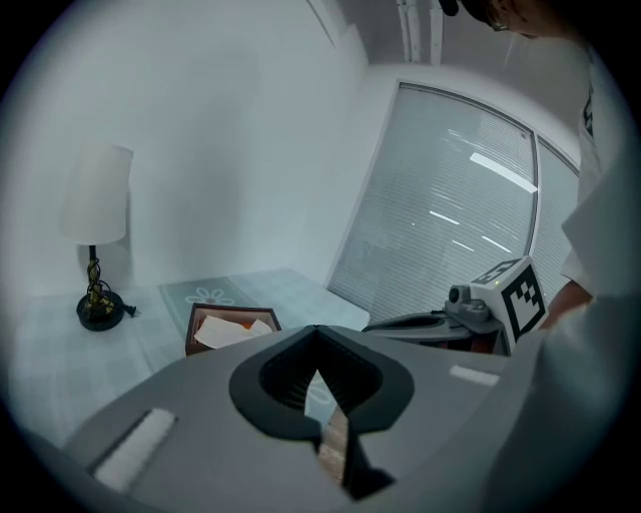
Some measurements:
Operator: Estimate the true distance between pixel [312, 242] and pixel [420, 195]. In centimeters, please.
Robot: 69.0
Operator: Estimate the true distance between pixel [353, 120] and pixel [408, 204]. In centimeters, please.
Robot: 69.4
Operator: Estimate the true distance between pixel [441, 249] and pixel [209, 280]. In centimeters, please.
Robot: 111.0
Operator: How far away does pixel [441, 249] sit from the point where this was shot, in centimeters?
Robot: 68.7
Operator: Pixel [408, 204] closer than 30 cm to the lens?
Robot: No
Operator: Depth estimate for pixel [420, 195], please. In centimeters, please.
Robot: 71.8
